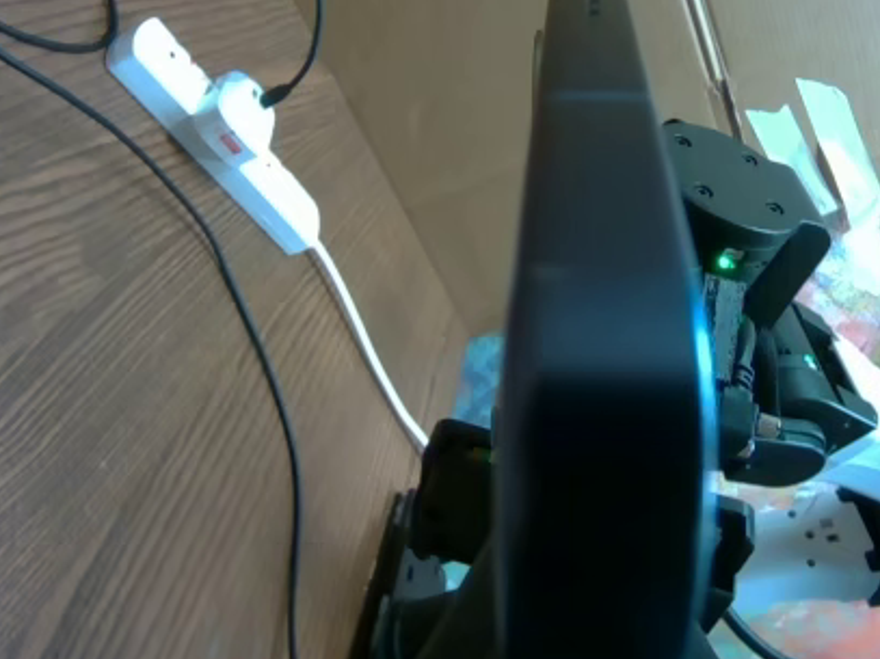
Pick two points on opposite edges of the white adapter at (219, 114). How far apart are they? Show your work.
True size: about 19.9 cm
Opposite edges: (135, 28), (319, 217)
Size in the image = sqrt((319 - 135)^2 + (217 - 28)^2) = 264 px
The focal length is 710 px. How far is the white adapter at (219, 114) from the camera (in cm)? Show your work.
Depth = focal length * true size / size in the image = 710 * 19.9 / 264 = 53.5 cm
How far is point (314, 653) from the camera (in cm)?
45.9
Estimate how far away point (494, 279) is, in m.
0.981
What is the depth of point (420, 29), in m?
0.836
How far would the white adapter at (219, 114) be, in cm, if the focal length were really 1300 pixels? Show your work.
Depth = focal length * true size / size in the image = 1300 * 19.9 / 264 = 98.0 cm
